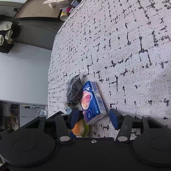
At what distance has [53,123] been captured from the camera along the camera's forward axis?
0.278ft

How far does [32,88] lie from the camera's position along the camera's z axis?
4.179ft

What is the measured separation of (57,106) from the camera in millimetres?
392

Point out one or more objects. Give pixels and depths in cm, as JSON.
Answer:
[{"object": "glossy blue pack", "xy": [92, 102], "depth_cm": 16.5}]

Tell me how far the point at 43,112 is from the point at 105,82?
1.558 metres

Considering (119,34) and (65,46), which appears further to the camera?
(65,46)

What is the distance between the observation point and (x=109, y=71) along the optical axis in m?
0.163

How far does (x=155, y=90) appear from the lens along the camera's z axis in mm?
92

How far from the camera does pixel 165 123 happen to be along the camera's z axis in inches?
2.98

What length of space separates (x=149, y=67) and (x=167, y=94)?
1.53 inches

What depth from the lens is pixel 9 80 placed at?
1075 millimetres

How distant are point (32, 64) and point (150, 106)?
155.3 centimetres

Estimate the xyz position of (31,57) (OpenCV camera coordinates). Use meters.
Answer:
(-0.843, -0.424, 1.324)

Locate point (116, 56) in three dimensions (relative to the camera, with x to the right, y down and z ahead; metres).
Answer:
(0.049, -0.048, 0.149)

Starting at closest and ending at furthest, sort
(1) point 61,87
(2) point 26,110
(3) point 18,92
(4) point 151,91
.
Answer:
1. (4) point 151,91
2. (1) point 61,87
3. (3) point 18,92
4. (2) point 26,110

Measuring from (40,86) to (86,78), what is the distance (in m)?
1.310

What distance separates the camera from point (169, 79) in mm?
78

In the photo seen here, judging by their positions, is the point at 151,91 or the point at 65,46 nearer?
the point at 151,91
